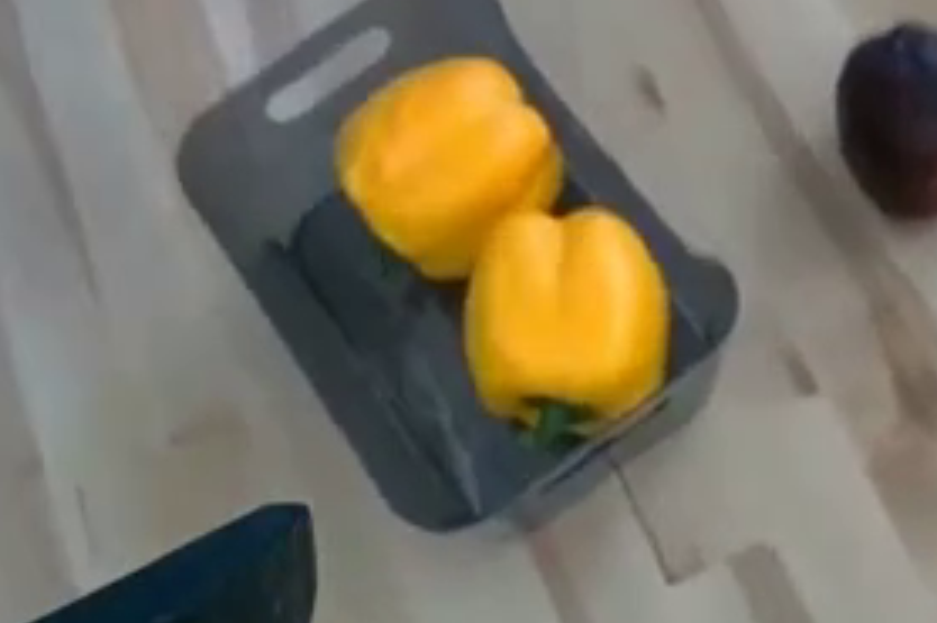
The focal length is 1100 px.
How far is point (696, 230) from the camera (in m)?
0.466
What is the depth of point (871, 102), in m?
0.424
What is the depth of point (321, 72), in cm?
42.8
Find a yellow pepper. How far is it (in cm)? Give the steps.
Pixel: (446, 146)
Edges: (367, 225), (525, 98)
Size in the image = √((525 − 367)² + (225 − 98)²) = 203 px
True size ≈ 7.7 cm
Depth = focal length × true size ÷ size in the image = 1100 × 7.7 ÷ 203 = 41.7 cm
